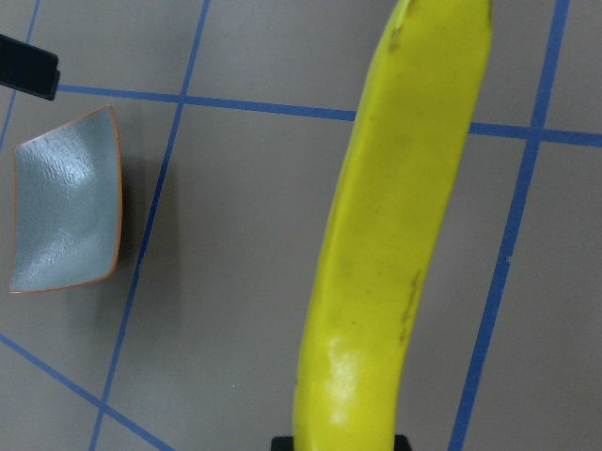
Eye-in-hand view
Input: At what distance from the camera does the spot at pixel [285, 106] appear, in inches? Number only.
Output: 19
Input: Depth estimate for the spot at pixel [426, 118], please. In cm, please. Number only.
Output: 13
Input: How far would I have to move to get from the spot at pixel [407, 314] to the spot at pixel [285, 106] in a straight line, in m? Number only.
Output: 0.38
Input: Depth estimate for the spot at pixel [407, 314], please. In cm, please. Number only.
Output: 13
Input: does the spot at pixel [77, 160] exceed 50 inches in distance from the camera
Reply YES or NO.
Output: NO
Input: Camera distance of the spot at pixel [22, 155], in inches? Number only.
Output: 23
